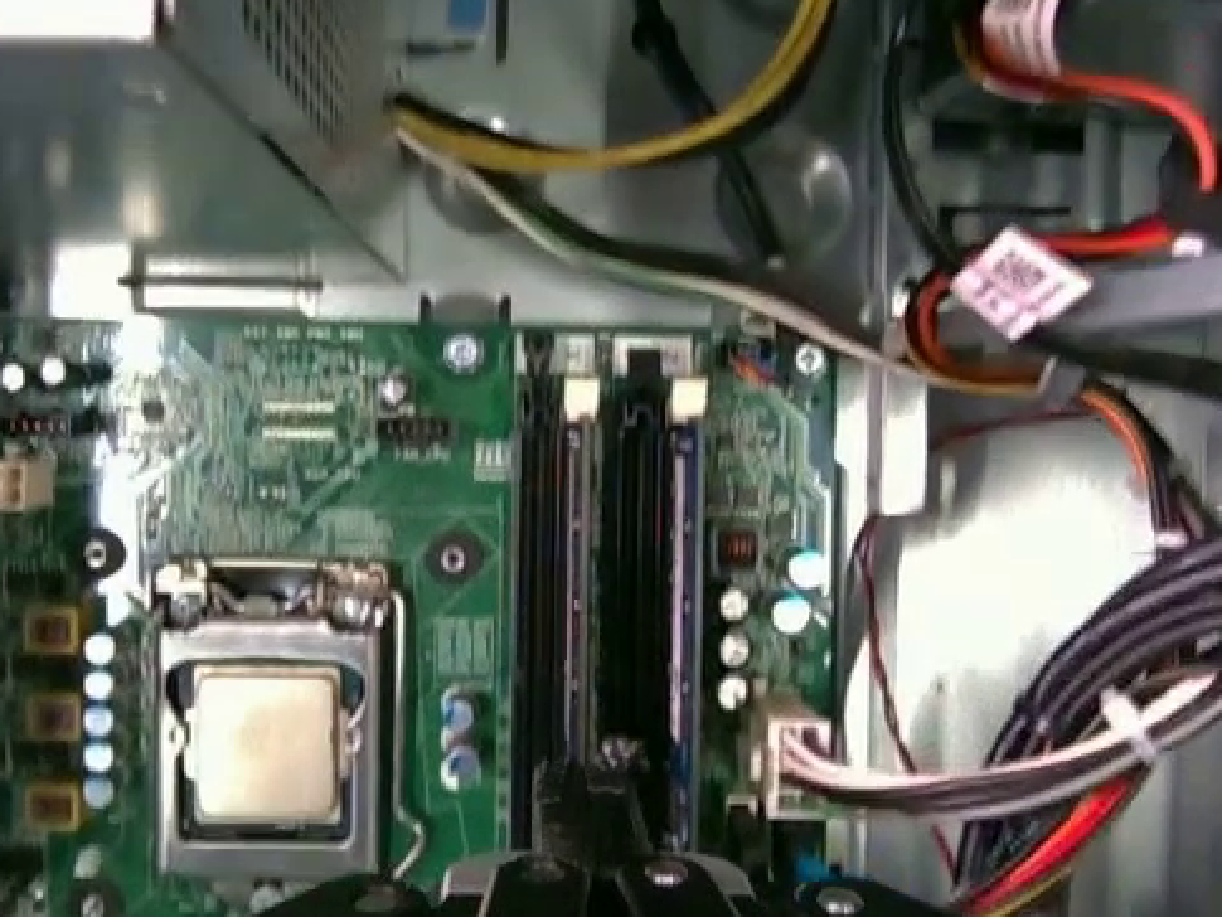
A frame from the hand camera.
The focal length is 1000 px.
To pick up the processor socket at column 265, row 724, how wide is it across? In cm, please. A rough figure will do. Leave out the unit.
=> 3
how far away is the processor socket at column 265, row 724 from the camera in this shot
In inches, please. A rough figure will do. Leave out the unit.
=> 8
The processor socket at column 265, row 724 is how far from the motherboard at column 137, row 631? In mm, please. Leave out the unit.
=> 34
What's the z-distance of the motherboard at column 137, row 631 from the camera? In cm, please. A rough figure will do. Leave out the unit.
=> 21
